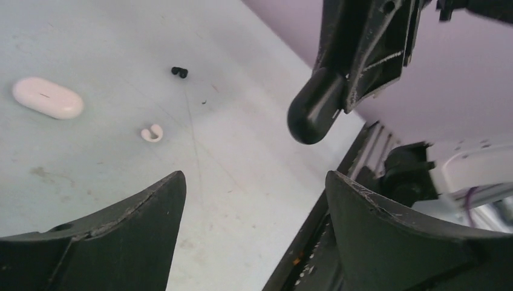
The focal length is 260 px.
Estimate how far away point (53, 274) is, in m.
0.056
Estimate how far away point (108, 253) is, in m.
0.073
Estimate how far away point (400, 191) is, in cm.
38.2
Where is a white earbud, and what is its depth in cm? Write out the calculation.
Location: (155, 128)
Edges: (144, 138), (162, 129)
Apparent span = sqrt((162 - 144)^2 + (138 - 129)^2) = 20 px
Physical span ≈ 2.6 cm
Distance = focal length * physical span / apparent span = 260 * 2.6 / 20 = 33.8 cm
